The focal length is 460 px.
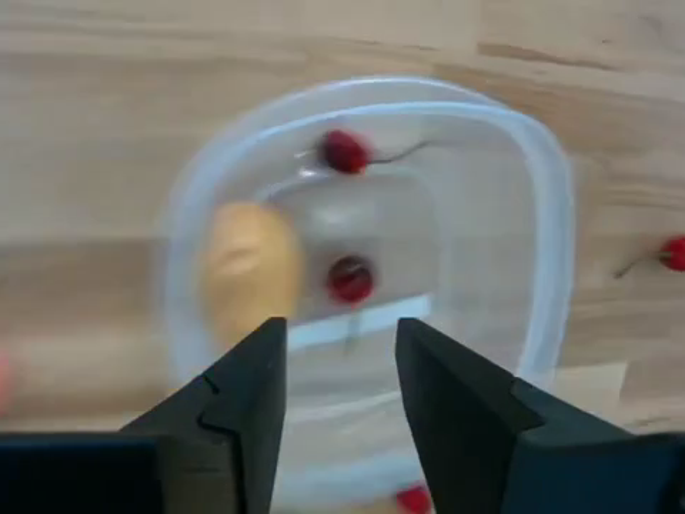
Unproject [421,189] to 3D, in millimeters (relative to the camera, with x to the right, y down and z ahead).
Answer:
(39, -33, 232)

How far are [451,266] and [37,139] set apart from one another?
200 mm

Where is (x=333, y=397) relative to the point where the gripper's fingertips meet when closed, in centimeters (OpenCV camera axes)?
(-0.7, 5.5, 13.8)

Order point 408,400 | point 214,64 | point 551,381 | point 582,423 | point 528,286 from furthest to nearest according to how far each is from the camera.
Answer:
point 551,381
point 528,286
point 214,64
point 408,400
point 582,423

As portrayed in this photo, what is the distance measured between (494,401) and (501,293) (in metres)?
0.21

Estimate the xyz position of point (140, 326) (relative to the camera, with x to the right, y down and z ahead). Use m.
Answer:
(-0.092, 0.031, 0.203)

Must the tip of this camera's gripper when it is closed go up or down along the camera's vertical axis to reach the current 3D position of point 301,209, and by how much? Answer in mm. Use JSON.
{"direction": "up", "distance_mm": 42}

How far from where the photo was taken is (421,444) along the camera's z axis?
0.299 ft

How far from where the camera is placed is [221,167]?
197 millimetres

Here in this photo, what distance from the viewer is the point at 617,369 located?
32.0cm

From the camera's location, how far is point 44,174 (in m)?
0.17

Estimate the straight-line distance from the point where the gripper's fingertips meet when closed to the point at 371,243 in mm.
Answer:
124

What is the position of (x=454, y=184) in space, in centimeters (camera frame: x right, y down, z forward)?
(5.6, -3.6, 23.8)

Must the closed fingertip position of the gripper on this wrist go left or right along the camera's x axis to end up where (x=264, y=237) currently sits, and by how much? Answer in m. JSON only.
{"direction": "left", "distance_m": 0.031}

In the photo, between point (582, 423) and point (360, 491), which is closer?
point (582, 423)

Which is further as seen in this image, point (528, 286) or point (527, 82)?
point (528, 286)

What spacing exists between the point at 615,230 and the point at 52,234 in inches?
11.79

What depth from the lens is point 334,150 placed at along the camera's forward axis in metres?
0.21

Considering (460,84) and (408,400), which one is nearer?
(408,400)

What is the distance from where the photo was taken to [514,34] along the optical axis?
0.23m

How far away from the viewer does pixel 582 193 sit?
0.879 ft

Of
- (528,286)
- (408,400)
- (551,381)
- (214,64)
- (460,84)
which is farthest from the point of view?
(551,381)

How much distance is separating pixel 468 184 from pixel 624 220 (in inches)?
4.42

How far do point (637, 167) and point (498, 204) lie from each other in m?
0.09

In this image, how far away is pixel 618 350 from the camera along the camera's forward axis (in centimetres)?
31.6

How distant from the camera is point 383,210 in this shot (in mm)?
228

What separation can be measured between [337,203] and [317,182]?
0.047 ft
